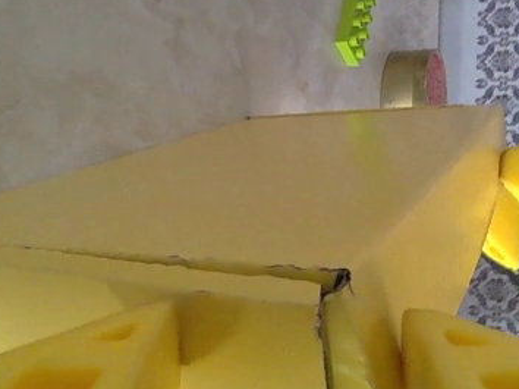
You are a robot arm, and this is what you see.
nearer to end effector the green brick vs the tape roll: green brick
